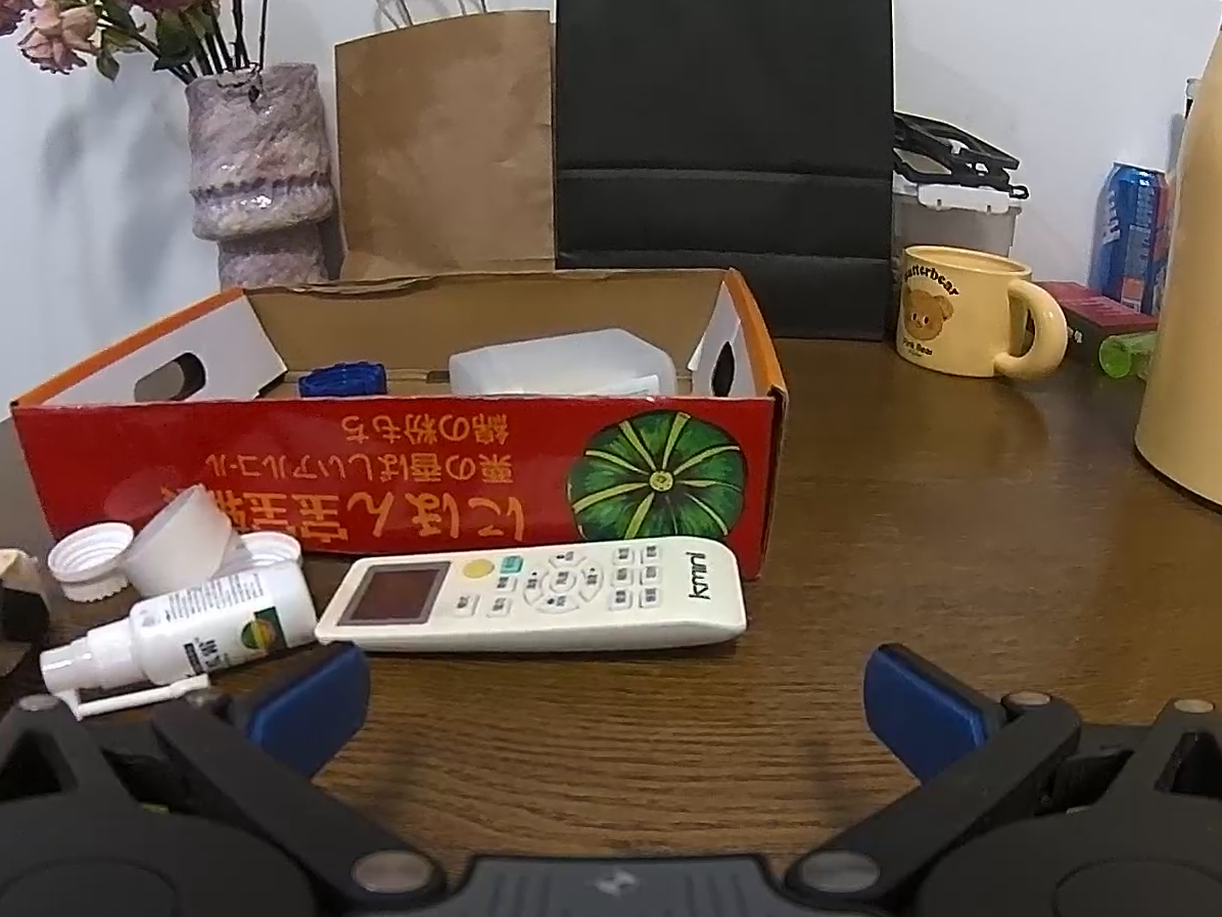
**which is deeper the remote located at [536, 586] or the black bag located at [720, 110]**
the black bag

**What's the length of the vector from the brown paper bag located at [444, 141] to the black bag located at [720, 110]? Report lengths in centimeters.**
about 22.8 centimeters

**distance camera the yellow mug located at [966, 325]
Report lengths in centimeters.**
about 46.6 centimeters

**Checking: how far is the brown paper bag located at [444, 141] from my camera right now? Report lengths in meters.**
about 0.574 meters

